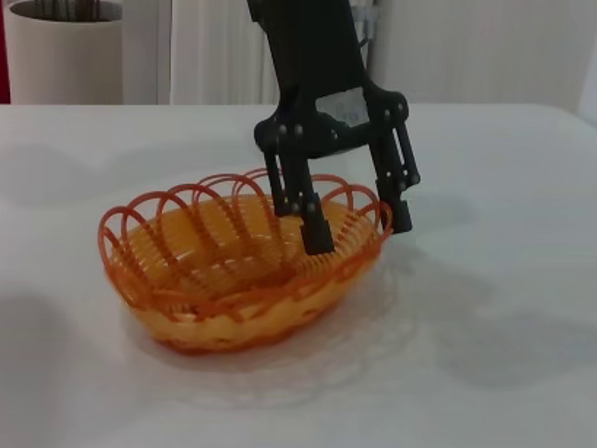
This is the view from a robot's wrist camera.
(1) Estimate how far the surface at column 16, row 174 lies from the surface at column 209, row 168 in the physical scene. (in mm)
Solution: roughly 144 mm
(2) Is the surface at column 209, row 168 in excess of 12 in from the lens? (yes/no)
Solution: yes
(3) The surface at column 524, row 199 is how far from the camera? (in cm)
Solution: roughly 67.4 cm
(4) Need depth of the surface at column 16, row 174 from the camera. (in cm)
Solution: roughly 65.1 cm
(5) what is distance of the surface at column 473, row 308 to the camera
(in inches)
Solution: roughly 19.9 in
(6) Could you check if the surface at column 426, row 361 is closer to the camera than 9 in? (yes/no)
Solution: no
